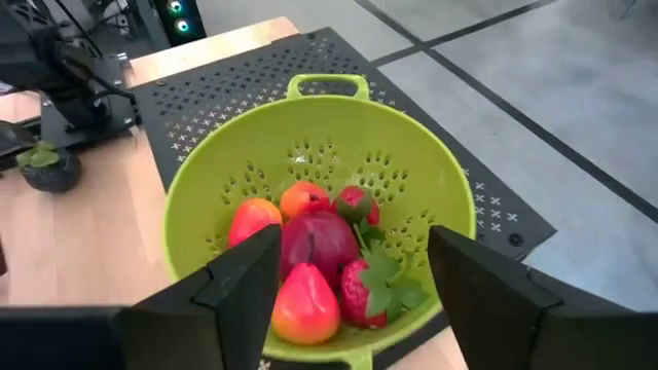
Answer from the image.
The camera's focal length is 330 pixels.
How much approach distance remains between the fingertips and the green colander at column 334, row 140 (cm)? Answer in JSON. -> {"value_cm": 12.8}
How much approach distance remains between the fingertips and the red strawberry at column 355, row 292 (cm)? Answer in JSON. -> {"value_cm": 3.0}
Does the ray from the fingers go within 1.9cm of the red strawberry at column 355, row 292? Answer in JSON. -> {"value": false}
